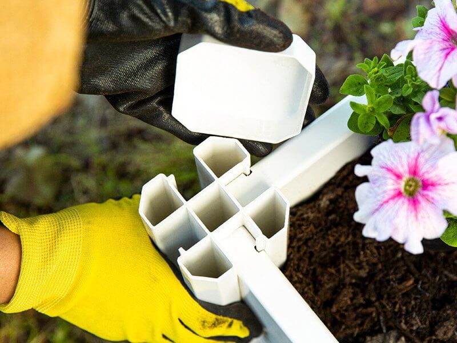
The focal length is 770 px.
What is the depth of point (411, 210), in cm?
40.3
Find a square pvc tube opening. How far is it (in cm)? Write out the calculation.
Position in the image: (221, 155)
Opposite edges: (195, 153), (249, 156)
Span in the image = √((249 − 195)² + (156 − 153)²) = 54 px
Physical span ≈ 3.8 cm
Depth = focal length × physical span ÷ span in the image = 770 × 3.8 ÷ 54 = 54.2 cm
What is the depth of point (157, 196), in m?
0.522
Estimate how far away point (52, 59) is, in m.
0.387
